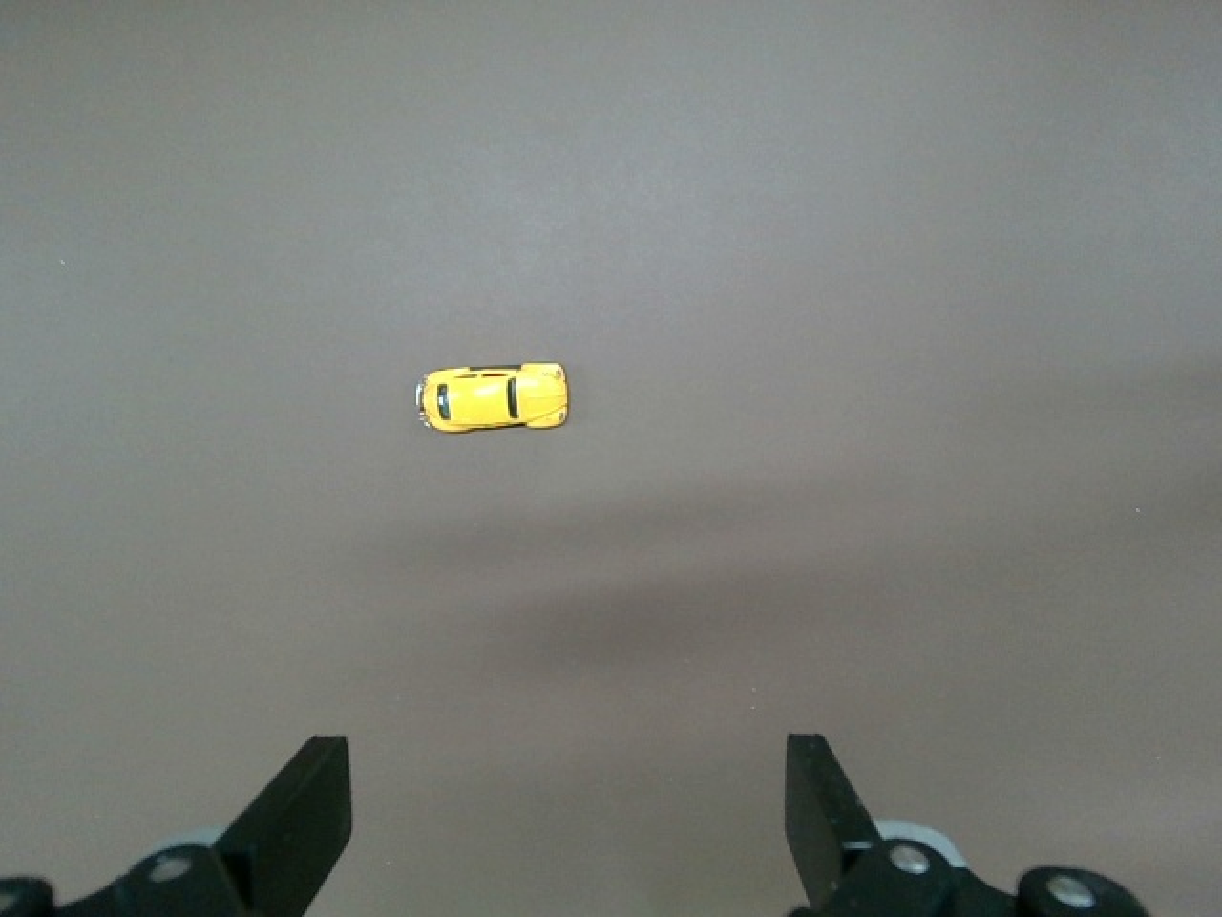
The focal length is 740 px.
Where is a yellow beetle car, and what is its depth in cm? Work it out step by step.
Position in the image: (464, 400)
Edges: (416, 400), (567, 394)
Size in pixels = sqrt((567 - 416)^2 + (400 - 394)^2) = 151 px
Physical size ≈ 11.2 cm
Depth = focal length * physical size / size in pixels = 740 * 11.2 / 151 = 54.9 cm
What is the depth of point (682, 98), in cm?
53.0
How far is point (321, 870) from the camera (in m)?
0.135
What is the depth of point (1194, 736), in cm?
62.3
